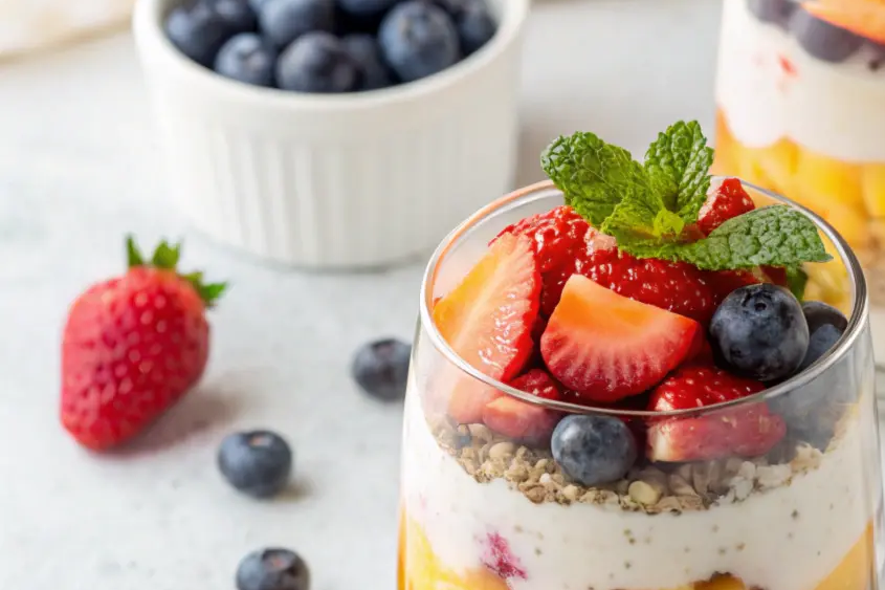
Would the whole strawberry @ (133,348) go between two walls 2 cm apart? Write 1 for yes and 0 for no.
Answer:
0
camera to the white ceramic ramekin @ (333,137) distance pls
Answer:
53.8 cm
I'd like to know the distance between the strawberry slice @ (490,321) and the layered dessert in glass @ (640,516).
Answer:
4.0 cm
The layered dessert in glass @ (640,516) and the whole strawberry @ (133,348): which of them is farther from the lens?
Answer:
The whole strawberry
